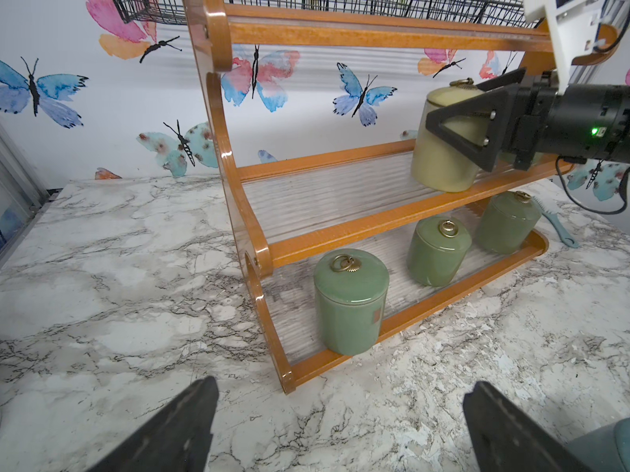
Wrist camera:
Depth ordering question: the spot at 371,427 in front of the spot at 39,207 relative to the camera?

Yes.

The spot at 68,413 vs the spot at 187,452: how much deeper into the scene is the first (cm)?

20 centimetres.

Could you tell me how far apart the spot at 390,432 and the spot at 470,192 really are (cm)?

26 centimetres.

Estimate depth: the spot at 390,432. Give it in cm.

27 centimetres.

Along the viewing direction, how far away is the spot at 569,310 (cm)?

37 centimetres.

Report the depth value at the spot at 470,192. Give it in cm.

30 centimetres.

